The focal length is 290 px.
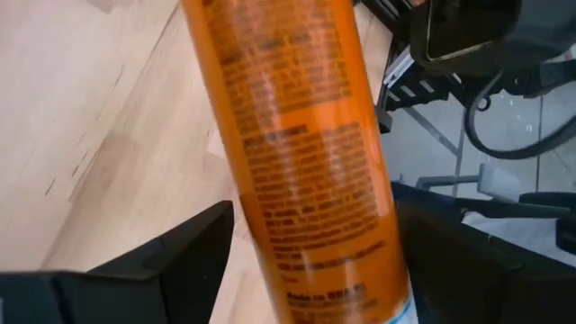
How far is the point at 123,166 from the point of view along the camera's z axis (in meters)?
0.28

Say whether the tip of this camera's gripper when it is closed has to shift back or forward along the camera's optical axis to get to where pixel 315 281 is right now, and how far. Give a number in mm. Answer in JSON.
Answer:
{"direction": "back", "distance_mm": 26}

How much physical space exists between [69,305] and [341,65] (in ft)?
0.25

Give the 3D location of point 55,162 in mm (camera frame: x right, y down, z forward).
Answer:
(-205, -2, 252)

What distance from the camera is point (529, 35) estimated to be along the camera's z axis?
0.371 feet

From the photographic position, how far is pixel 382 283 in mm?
86

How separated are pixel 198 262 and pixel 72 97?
270 mm

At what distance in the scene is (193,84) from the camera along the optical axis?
0.33 meters

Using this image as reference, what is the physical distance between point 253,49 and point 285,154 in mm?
28

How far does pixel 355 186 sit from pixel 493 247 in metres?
0.04

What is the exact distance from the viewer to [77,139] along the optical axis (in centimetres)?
26.2

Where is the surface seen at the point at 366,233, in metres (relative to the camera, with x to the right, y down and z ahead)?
(0.022, 0.020, 0.084)

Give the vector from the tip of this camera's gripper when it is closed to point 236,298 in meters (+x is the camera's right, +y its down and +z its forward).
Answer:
(-0.073, 0.136, 0.227)

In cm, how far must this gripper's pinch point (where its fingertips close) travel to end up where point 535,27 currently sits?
11.3

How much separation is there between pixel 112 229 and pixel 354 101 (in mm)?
277

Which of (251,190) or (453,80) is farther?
(453,80)

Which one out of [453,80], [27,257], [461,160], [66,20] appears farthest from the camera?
[461,160]

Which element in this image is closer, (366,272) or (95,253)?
(366,272)

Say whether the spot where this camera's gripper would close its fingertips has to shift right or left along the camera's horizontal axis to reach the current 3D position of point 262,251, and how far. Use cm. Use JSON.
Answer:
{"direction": "left", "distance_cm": 1.9}

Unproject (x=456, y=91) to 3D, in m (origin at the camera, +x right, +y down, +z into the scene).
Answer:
(0.373, -0.165, 0.648)

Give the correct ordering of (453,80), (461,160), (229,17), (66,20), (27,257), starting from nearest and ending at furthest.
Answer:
(229,17) → (27,257) → (66,20) → (453,80) → (461,160)

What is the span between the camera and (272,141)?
7.8 centimetres

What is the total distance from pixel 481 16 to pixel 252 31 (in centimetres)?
10.4

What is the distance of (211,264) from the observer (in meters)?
0.08

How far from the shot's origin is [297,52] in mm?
76

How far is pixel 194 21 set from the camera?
0.265 feet
